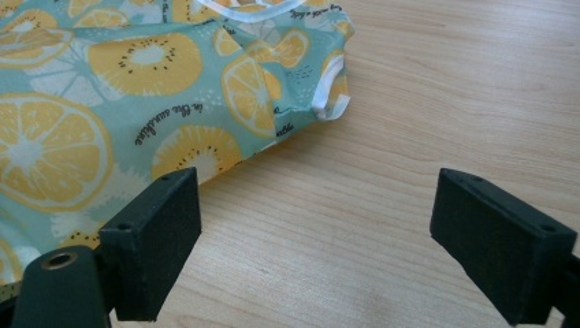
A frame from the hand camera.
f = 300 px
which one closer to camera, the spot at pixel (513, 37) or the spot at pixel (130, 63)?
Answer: spot at pixel (130, 63)
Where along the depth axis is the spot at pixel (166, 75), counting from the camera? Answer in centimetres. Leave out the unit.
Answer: 13.9
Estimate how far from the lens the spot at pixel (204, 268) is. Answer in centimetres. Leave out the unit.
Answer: 14.8
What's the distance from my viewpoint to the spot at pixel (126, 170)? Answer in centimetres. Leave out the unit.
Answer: 12.3
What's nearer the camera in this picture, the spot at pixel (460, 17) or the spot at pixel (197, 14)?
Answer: spot at pixel (197, 14)
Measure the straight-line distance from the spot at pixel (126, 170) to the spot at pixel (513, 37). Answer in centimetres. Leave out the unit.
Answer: 30.2
